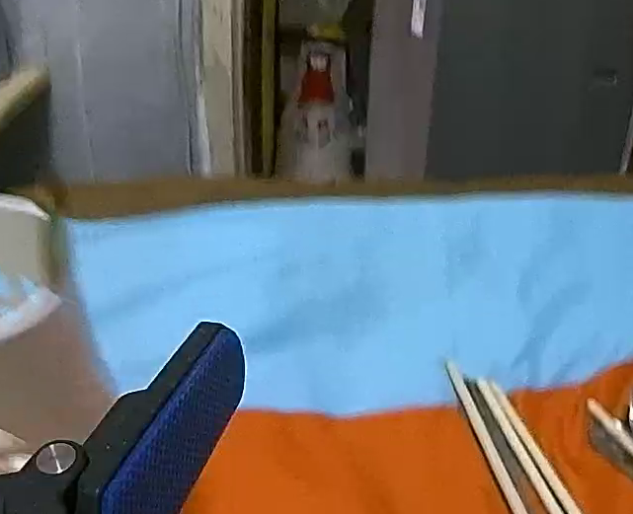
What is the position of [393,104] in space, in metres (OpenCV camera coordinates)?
(0.176, -0.358, 1.385)

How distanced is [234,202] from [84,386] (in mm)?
235

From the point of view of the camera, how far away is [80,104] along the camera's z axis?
2.404 ft

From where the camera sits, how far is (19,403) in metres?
0.15

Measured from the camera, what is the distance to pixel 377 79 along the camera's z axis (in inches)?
58.54

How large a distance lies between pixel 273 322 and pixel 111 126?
0.54 m

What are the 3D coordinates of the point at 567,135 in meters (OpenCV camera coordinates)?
(0.533, -0.256, 1.199)

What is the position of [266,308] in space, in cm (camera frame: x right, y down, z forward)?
(-2.7, 2.7, 31.9)

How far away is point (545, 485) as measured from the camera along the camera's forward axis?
230 mm

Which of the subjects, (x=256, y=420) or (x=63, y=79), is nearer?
(x=256, y=420)

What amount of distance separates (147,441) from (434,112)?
112.7 cm

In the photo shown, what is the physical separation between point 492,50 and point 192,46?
62.7cm

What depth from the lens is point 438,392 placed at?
285 mm

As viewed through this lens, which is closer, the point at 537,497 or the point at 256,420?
the point at 537,497

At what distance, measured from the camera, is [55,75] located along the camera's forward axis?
2.327ft

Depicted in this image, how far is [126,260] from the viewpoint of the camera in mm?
340

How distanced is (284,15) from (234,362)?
187.9 centimetres

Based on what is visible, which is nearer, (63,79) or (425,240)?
(425,240)

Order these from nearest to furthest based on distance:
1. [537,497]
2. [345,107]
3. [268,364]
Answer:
[537,497], [268,364], [345,107]

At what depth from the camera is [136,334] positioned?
0.988 feet

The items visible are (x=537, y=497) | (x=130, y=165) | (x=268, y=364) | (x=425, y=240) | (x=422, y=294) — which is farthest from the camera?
(x=130, y=165)

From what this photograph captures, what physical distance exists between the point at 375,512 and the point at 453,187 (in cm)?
24.6

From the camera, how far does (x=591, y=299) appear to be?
32.3 cm
